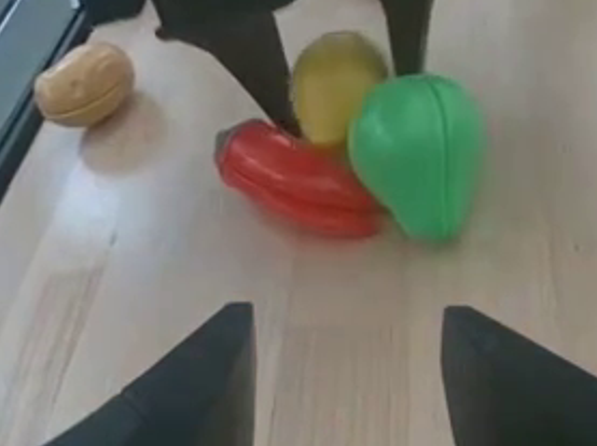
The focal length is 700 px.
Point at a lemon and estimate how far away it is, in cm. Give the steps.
Pixel: (337, 80)
Opposite edges: (301, 132), (362, 35)
Span in pixels = sqrt((362 - 301)^2 + (132 - 35)^2) = 115 px
Physical span ≈ 4.6 cm
Distance from the camera = focal length * physical span / span in pixels = 700 * 4.6 / 115 = 28.0 cm
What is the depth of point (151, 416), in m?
0.069
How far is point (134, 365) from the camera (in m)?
0.275
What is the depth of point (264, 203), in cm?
29.4
